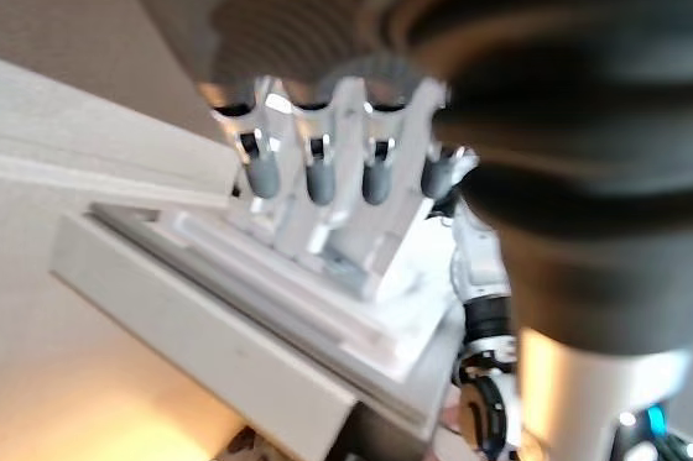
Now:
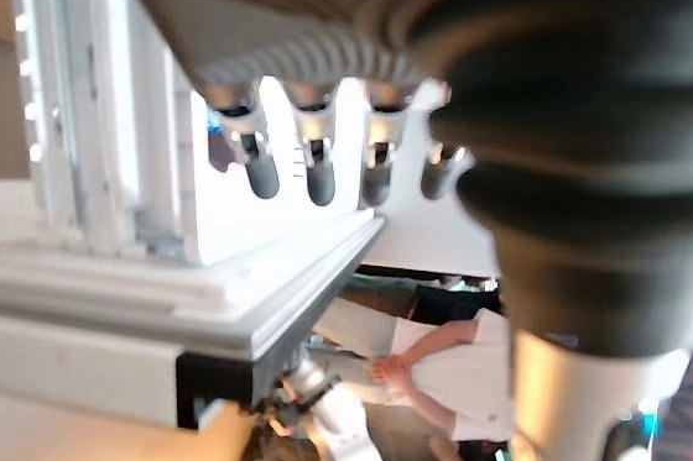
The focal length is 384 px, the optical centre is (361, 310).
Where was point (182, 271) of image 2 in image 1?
[354, 302]
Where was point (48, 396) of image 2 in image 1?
[210, 372]
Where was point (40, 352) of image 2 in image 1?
[223, 333]
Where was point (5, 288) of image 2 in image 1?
[198, 253]
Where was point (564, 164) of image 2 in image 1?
on the gripper
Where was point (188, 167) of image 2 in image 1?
[401, 217]
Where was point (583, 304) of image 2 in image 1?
on the gripper
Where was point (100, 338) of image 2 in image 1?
[284, 345]
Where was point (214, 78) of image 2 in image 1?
on the gripper
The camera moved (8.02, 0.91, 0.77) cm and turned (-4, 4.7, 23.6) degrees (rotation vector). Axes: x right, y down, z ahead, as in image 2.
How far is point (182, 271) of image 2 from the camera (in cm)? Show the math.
In image 1: (354, 302)
Lens distortion: small
Corrected for the turn = (354, 302) rotated by (4, -4.7, -23.6) degrees = (315, 286)
Parallax in x = 315 - 182 = 133 px
Pixels from centre = 315 - 361 = -46 px
Depth = (focal length * move right - pixels from centre * move ahead) / parallax = (384 * 8.02 - (-46) * 0.77) / 133 = (3079.68 - (-35.42)) / 133 = 3115.1 / 133 = 23.4 cm
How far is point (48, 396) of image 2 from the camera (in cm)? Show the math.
In image 1: (210, 372)
Lens distortion: small
Corrected for the turn = (210, 372) rotated by (4, -4.7, -23.6) degrees = (209, 410)
Parallax in x = 209 - 48 = 161 px
Pixels from centre = 209 - 361 = -152 px
Depth = (focal length * move right - pixels from centre * move ahead) / parallax = (384 * 8.02 - (-152) * 0.77) / 161 = (3079.68 - (-117.04)) / 161 = 3196.72 / 161 = 19.9 cm
